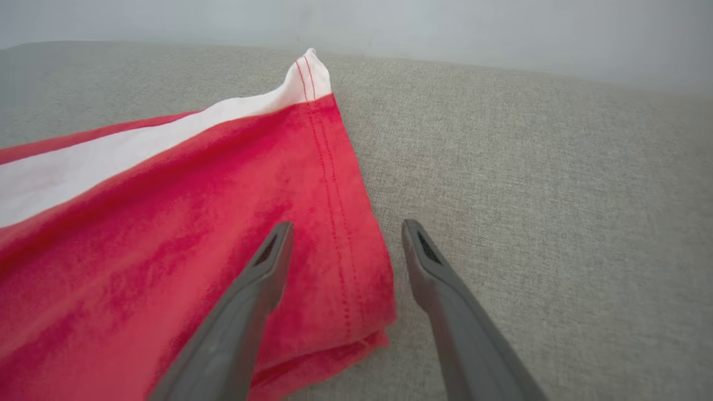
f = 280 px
Need the farther of the spot at pixel column 65, row 90 and the spot at pixel column 581, row 351 from the camera.
Answer:
the spot at pixel column 65, row 90
What's the z-distance of the spot at pixel column 159, row 21 from the camera?
Answer:
about 40.3 centimeters
Along the viewing direction, how far away is the spot at pixel column 625, row 40?
Answer:
about 26.3 centimeters
Pick the farther one: the spot at pixel column 535, row 47 or the spot at pixel column 75, row 119.
Answer:
the spot at pixel column 535, row 47
Estimate depth: the spot at pixel column 327, row 26.
Answer:
about 34.5 centimeters
